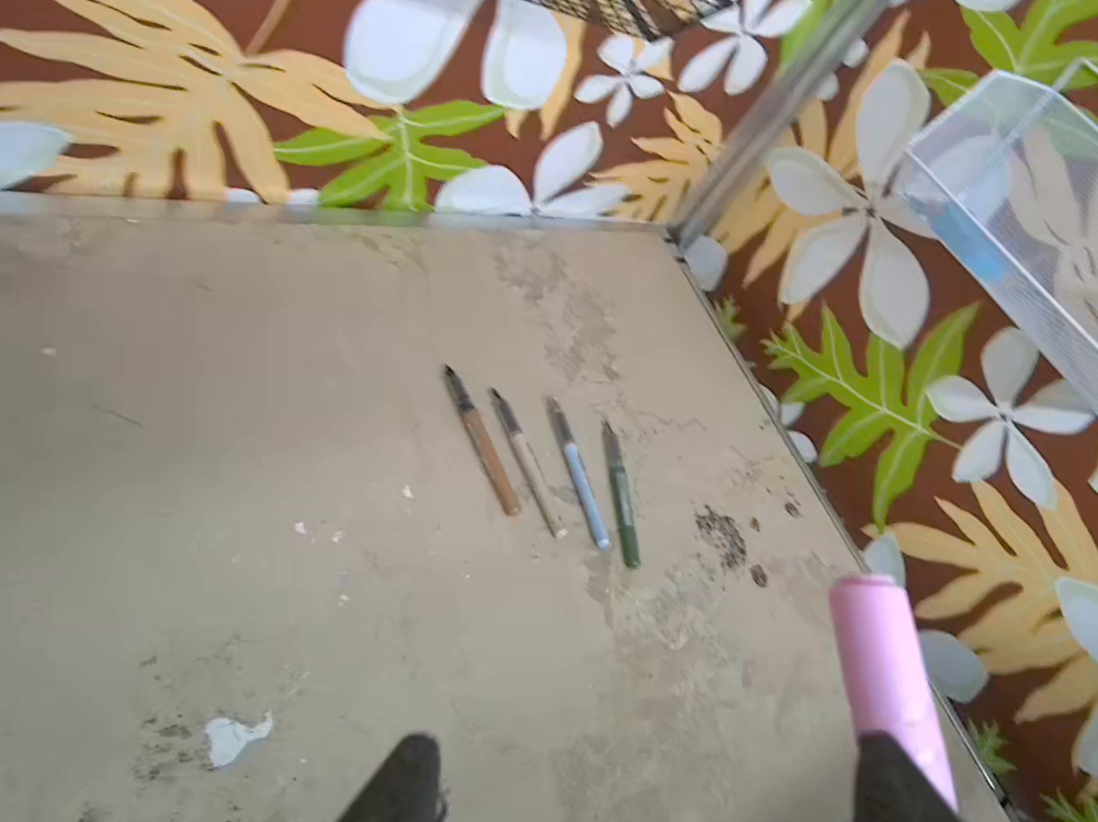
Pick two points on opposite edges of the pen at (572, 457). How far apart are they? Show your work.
Physical size: about 12.5 cm
Opposite edges: (552, 398), (604, 548)
Apparent size = sqrt((604 - 552)^2 + (548 - 398)^2) = 159 px
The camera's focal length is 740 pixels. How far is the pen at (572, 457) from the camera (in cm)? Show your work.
Depth = focal length * physical size / apparent size = 740 * 12.5 / 159 = 58.2 cm
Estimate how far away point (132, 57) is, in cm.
45.3
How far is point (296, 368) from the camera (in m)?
0.50
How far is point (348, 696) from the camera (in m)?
0.40
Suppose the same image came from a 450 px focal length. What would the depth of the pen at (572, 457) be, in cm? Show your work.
Depth = focal length * physical size / apparent size = 450 * 12.5 / 159 = 35.4 cm
